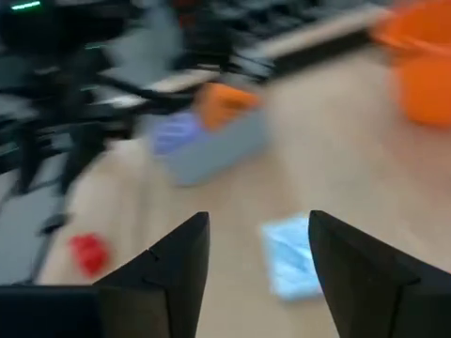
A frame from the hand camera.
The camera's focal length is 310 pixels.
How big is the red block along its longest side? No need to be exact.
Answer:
about 62 mm
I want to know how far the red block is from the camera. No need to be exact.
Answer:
about 447 mm
